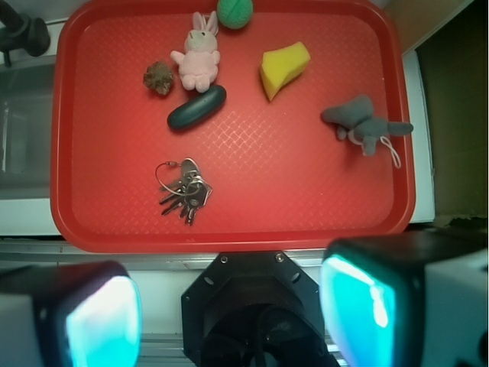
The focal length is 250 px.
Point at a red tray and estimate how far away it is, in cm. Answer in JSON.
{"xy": [76, 192], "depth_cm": 28.4}
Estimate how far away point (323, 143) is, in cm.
29.4
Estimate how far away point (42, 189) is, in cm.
28.6
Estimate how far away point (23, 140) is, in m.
0.288
